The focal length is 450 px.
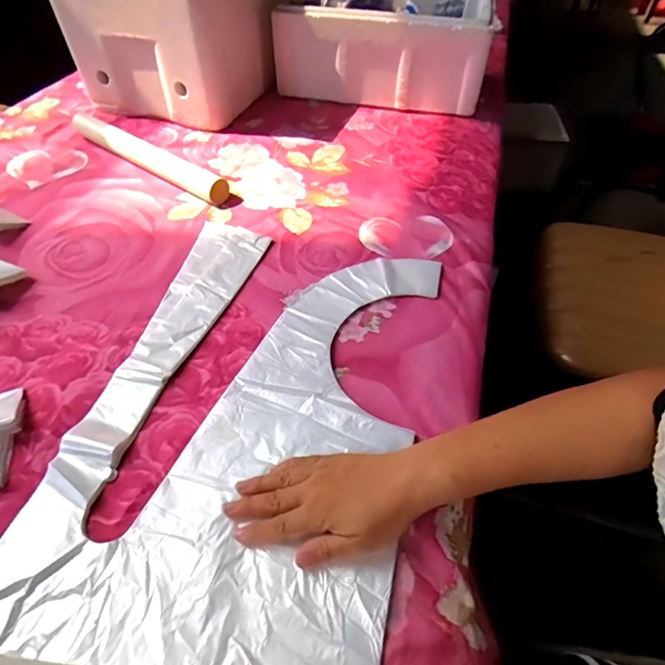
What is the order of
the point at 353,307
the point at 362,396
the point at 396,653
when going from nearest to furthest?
the point at 396,653 < the point at 362,396 < the point at 353,307

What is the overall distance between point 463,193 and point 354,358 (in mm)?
358

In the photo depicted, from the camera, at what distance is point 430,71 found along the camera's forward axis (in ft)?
2.587

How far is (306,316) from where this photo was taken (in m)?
0.519

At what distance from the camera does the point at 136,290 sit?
555mm

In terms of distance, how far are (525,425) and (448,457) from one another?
0.066 meters

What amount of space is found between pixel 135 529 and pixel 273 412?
0.149 meters

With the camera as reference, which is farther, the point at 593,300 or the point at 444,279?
the point at 593,300

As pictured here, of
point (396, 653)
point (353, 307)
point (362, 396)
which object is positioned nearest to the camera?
point (396, 653)

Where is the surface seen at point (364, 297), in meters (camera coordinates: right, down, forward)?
(0.038, -0.041, 0.540)

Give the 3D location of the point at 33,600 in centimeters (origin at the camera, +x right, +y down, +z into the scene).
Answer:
(-21.9, 19.6, 33.2)

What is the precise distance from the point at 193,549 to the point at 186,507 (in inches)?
1.34

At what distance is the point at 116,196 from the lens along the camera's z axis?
66.7 cm

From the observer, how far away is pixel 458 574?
0.353 m

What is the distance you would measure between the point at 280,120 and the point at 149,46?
0.238 metres

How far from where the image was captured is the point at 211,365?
1.575 feet

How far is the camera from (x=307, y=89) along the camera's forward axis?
87.6 centimetres

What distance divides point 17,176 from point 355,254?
55.3cm

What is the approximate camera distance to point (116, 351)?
1.603 feet

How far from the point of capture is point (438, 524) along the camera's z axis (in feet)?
1.229

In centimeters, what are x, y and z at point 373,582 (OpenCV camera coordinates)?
(3.1, 18.8, 34.1)

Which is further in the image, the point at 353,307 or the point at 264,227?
the point at 264,227

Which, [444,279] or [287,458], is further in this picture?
[444,279]
